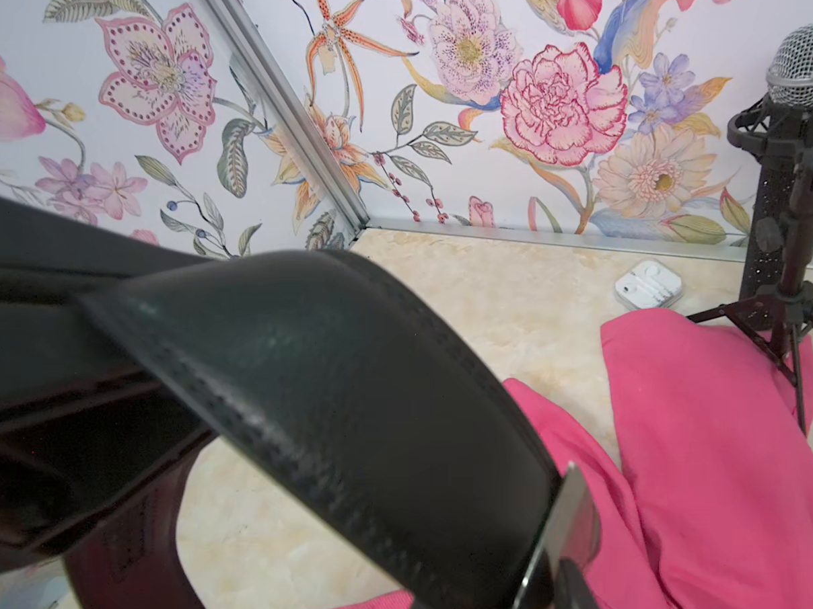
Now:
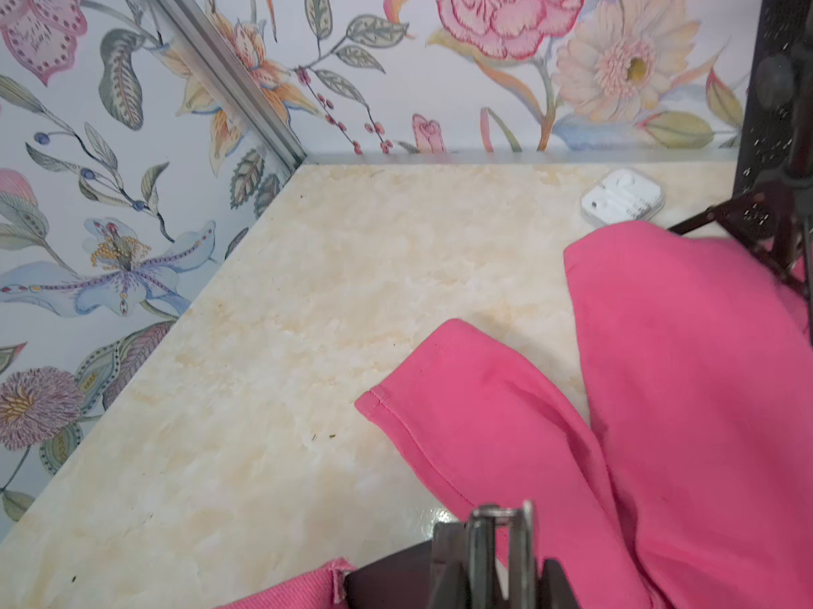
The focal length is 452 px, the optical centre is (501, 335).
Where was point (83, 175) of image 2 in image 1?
[197, 234]
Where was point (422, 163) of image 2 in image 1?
[476, 236]
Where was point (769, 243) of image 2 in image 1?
[768, 335]
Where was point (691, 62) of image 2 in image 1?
[708, 182]
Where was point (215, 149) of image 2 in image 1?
[297, 212]
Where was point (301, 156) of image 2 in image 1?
[365, 219]
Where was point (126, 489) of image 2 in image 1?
[221, 502]
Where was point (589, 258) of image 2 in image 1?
[622, 336]
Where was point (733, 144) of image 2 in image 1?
[741, 246]
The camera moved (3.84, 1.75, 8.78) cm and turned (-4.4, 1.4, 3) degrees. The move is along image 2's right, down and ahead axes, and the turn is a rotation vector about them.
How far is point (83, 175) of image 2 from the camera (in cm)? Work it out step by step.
Same point in image 1: (197, 234)
Lens distortion: small, but non-square pixels can throw off triangulation
Depth ≈ 52.8 cm
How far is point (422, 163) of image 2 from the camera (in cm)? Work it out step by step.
Same point in image 1: (476, 236)
Lens distortion: small, but non-square pixels can throw off triangulation
Depth ≈ 57.3 cm
